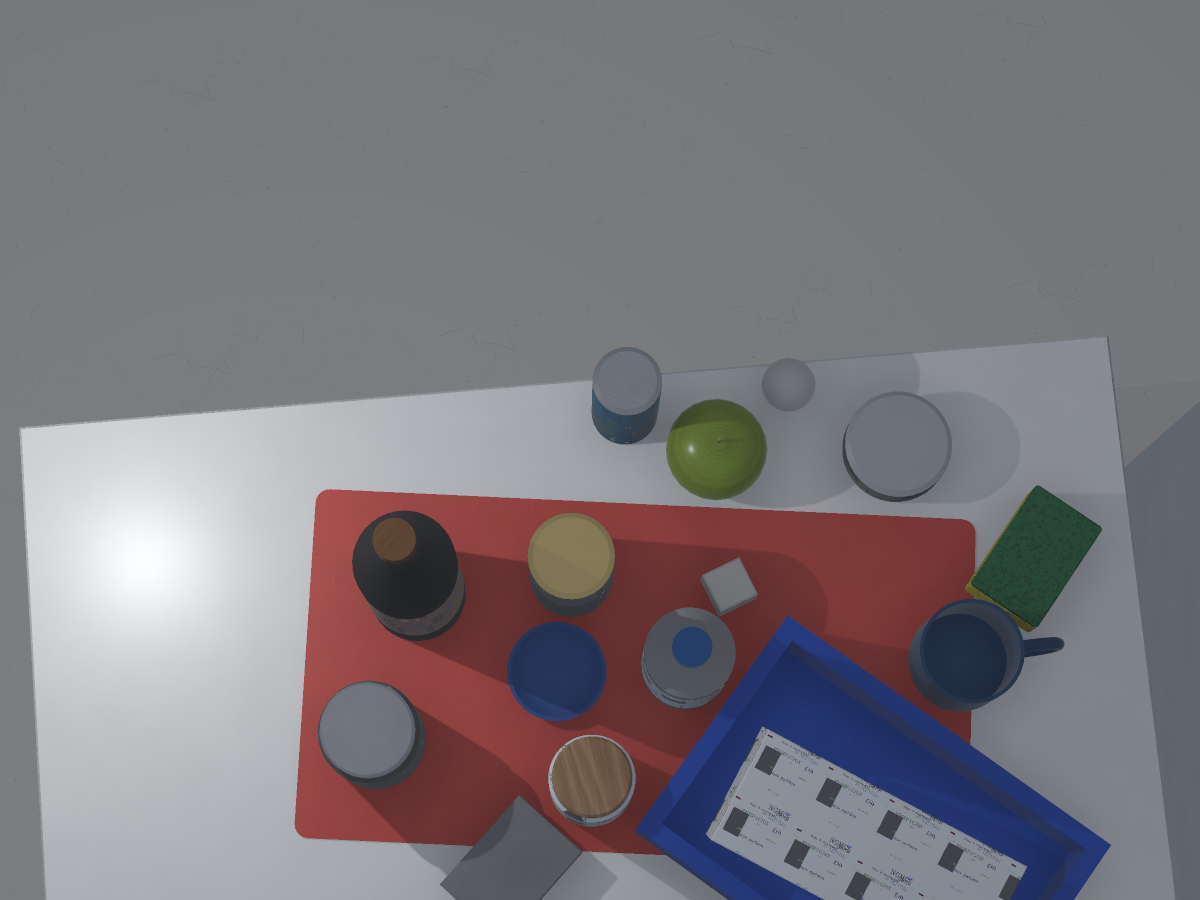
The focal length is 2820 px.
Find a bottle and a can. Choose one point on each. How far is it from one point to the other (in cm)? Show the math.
Bottle: at (409, 575), depth ≈ 201.1 cm
Can: at (897, 446), depth ≈ 223.2 cm
Offset across the image ≈ 38.3 cm
Depth offset = 223.2 - 201.1 = 22.1 cm
Total distance = √(offset across the image² + depth offset²) = √(38.3² + 22.1²) = 44.2 cm
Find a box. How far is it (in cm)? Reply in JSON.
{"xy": [849, 834], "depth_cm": 210.9}
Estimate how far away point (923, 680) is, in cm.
218.5
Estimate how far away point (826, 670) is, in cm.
218.7
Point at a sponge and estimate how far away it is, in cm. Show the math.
Pixel: (1034, 558)
Edge pixels: (1001, 607), (1068, 506)
Size in the image = √((1068 - 1001)² + (607 - 506)²) = 121 px
True size ≈ 9.7 cm
Depth = focal length × true size / size in the image = 2820 × 9.7 / 121 = 226.1 cm
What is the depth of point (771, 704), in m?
2.23
